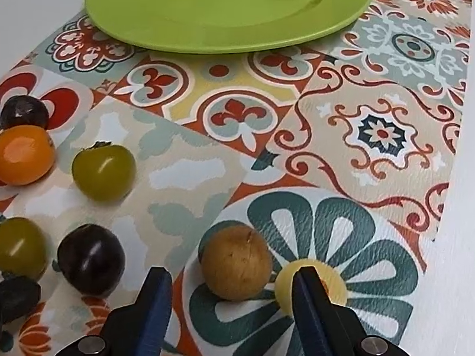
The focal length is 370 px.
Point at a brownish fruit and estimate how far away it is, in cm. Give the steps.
Location: (238, 260)
Edges: (219, 230), (252, 296)
Apparent span = sqrt((252 - 219)^2 + (296 - 230)^2) = 74 px
Physical span: about 2.7 cm
Depth = focal length * physical span / apparent span = 370 * 2.7 / 74 = 13.5 cm
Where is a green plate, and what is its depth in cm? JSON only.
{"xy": [228, 6], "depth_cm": 23.9}
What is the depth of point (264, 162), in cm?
17.1
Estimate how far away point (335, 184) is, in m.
0.163
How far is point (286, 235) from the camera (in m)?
0.151
